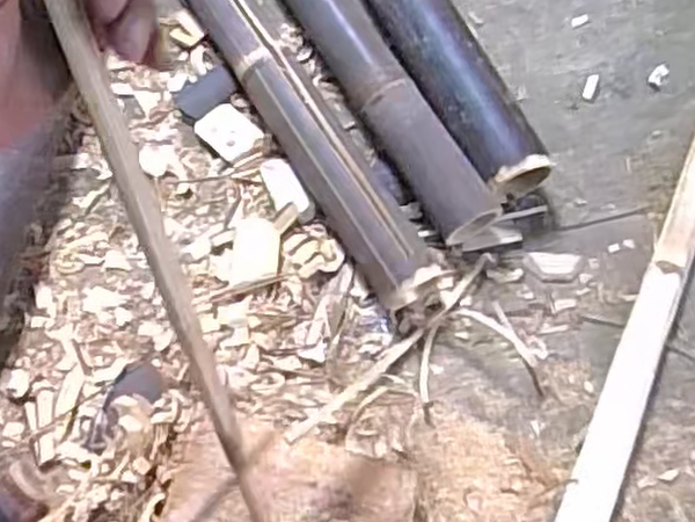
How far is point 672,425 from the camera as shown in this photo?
2.177 feet

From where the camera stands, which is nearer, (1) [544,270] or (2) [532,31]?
(1) [544,270]

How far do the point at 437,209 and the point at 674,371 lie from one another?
0.227m

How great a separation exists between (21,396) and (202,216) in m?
0.198

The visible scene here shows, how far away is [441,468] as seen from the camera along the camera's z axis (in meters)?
0.629

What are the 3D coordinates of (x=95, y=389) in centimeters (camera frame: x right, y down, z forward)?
(-19.2, 9.4, 61.2)

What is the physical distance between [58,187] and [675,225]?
20.91 inches

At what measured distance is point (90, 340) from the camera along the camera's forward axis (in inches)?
24.93

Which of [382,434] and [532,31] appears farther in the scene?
[532,31]

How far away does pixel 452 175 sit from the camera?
66.0 centimetres

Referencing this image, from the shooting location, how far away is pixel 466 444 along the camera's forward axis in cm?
63.6

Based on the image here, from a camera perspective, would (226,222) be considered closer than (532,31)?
Yes

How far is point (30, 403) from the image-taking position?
0.606 metres

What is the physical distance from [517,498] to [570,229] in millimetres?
229

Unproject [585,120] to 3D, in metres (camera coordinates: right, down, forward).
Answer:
(0.224, -0.136, 0.761)

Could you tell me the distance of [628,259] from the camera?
710 millimetres

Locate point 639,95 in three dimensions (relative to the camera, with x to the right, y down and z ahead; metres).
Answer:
(0.282, -0.162, 0.777)

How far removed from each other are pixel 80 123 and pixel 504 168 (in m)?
0.376

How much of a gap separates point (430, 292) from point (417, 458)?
0.420 ft

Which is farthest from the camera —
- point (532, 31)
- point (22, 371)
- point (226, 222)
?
point (532, 31)

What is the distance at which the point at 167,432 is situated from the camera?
23.86 inches

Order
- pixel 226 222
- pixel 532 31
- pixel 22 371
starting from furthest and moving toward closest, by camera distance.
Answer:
pixel 532 31 > pixel 226 222 > pixel 22 371

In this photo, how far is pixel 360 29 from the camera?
71.5 cm
